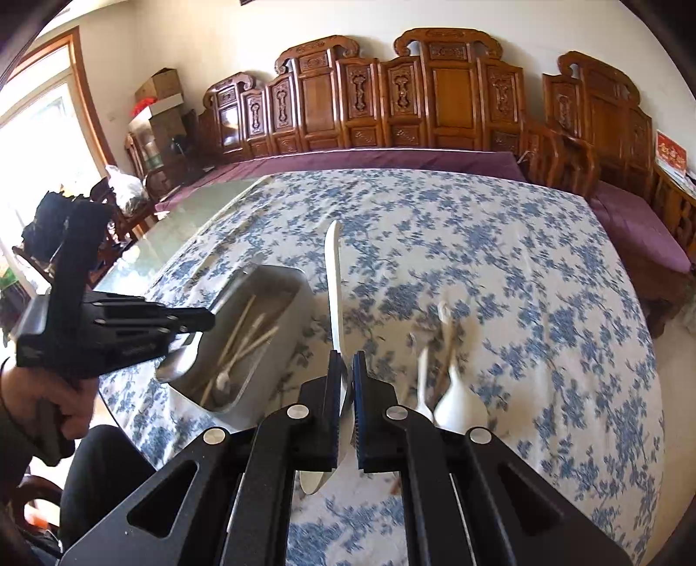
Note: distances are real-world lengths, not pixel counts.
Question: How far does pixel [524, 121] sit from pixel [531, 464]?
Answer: Somewhere around 126.8 cm.

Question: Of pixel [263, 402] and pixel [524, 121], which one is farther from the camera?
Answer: The farther one is pixel [524, 121].

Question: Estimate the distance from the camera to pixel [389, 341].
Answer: Depth: 31.0 cm.

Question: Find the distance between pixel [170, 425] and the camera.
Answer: It's roughly 26.5 cm from the lens.

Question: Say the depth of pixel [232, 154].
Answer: Its depth is about 158.4 cm.

